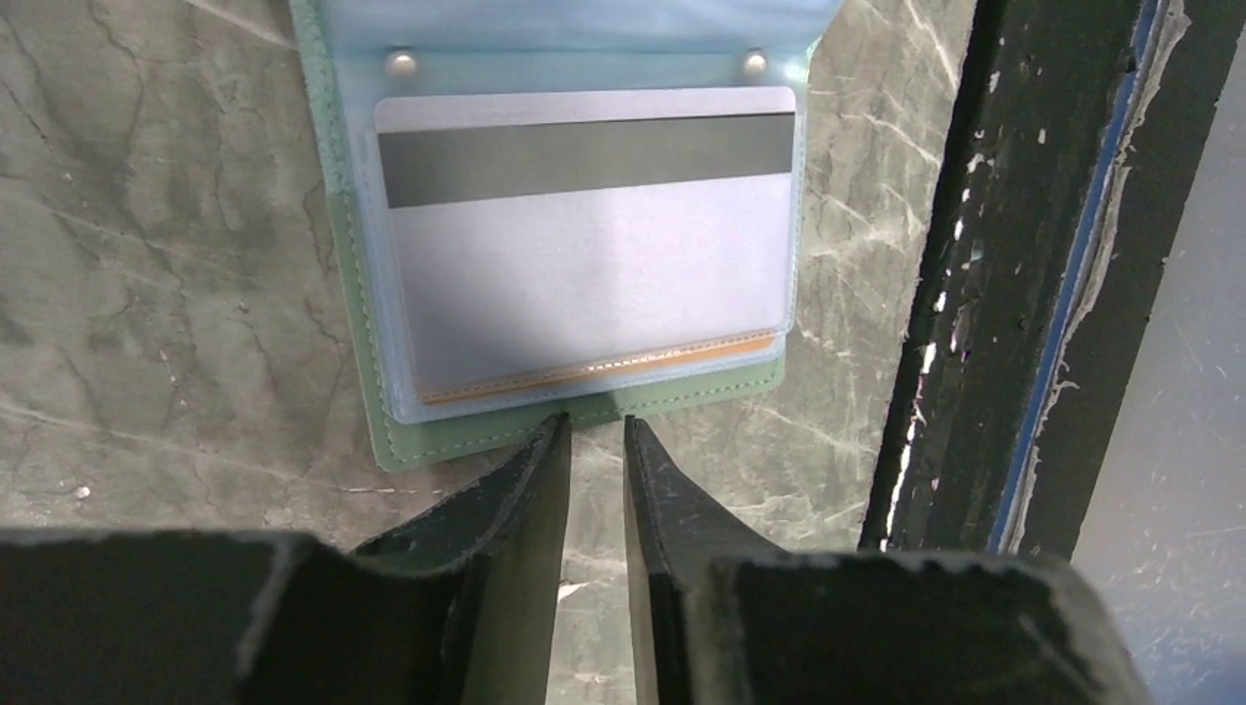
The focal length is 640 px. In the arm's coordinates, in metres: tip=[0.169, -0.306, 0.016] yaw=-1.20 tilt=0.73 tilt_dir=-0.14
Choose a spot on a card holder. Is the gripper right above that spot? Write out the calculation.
Card holder: pixel (564, 147)
Spot straight below the gripper: (580, 416)
Gap right in the image ≈ -0.004 m
Gap up in the image ≈ 0.064 m
Image right, in the arm's axes = (cos(yaw), sin(yaw)) = (cos(-1.20), sin(-1.20)) = (0.362, -0.932)
Image up, in the arm's axes = (-sin(yaw), cos(yaw)) = (0.932, 0.362)
Move = gap right · image right + gap up · image up = -0.004 · (0.362, -0.932) + 0.064 · (0.932, 0.362) = (0.058, 0.027) m
Goal = tip + move = (0.169, -0.306) + (0.058, 0.027) = (0.227, -0.279) m
Length of the move = √(0.058² + 0.027²) = 0.064 m
Lined up (within 0.02 m)? 0.064 ≥ 0.02, so no
